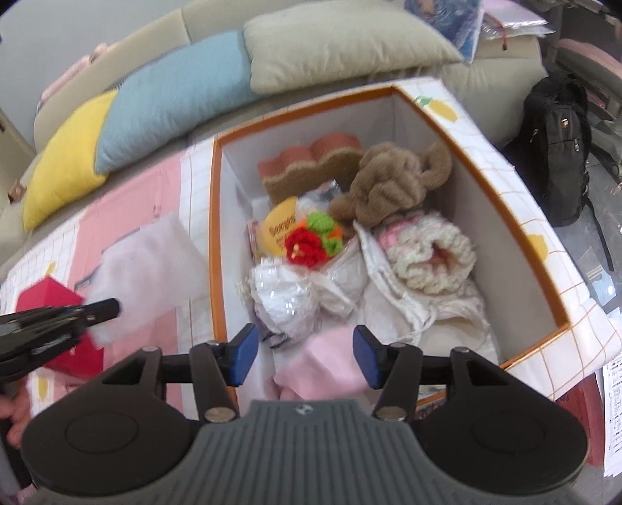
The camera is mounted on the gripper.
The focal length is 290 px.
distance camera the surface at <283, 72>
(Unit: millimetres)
Around 461 millimetres.

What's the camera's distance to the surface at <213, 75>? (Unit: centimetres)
49.3 centimetres, roughly.

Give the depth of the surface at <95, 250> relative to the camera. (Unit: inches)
The surface at <95, 250> sits about 17.5 inches away.

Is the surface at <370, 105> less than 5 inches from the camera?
no

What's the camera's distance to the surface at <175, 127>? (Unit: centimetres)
52.0 centimetres or so.

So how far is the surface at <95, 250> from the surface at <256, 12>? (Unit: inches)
Estimated: 40.5 inches.

